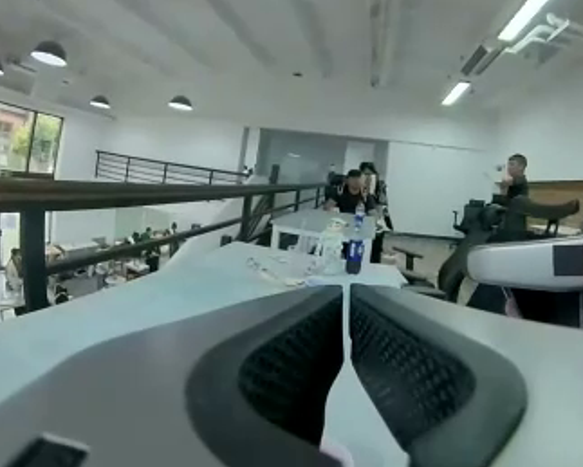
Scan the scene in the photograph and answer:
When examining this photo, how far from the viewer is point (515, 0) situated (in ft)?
5.76

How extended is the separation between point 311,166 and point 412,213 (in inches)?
98.75

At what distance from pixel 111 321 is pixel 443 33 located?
15.418 feet

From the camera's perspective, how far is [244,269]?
1.11m

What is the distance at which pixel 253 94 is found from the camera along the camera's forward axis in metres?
5.74

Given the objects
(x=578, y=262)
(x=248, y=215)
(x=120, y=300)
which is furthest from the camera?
(x=248, y=215)

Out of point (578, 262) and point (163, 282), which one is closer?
point (578, 262)

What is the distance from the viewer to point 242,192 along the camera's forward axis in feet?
6.20

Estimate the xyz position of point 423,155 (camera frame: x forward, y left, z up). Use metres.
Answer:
(5.388, -2.896, 1.621)

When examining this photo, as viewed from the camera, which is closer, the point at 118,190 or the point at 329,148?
the point at 118,190

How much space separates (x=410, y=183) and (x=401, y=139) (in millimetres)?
1001

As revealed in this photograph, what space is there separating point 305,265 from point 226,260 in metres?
0.34

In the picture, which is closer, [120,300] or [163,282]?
[120,300]

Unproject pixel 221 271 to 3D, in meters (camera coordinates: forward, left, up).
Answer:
(1.064, 0.262, -0.145)

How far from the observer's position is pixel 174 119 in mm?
6142

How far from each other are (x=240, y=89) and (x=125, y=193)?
19.020 ft

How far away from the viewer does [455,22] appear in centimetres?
257.8

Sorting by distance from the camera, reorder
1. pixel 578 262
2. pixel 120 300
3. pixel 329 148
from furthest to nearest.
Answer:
pixel 329 148 > pixel 120 300 > pixel 578 262

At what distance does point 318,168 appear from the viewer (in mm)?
5873

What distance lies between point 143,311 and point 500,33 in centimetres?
369.0

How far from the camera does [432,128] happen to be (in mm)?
5209

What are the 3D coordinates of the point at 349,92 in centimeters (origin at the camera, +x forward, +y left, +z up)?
(539.2, -122.8, 309.3)

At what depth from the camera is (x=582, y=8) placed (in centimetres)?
129.9
